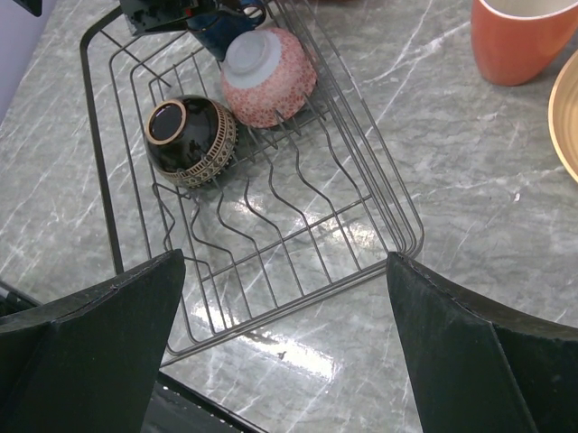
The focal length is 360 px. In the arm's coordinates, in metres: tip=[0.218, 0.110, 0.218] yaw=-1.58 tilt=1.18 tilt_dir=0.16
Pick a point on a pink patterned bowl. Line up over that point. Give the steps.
Pink patterned bowl: pixel (267, 72)
Going straight down, the gripper lands at: (378, 288)
Gap right in the image ≈ -0.085 m
Gap up in the image ≈ 0.213 m
Image right, in the arm's axes = (cos(yaw), sin(yaw)) = (cos(-1.58), sin(-1.58)) = (-0.009, -1.000)
Image up, in the arm's axes = (-sin(yaw), cos(yaw)) = (1.000, -0.009)
Move = gap right × image right + gap up × image up = -0.085 × (-0.009, -1.000) + 0.213 × (1.000, -0.009) = (0.214, 0.083) m
New position = tip + move = (0.218, 0.110) + (0.214, 0.083) = (0.432, 0.193) m
Length of the move = √(0.214² + 0.083²) = 0.230 m
Already lined up (within 0.02 m)? 0.230 ≥ 0.02, so no
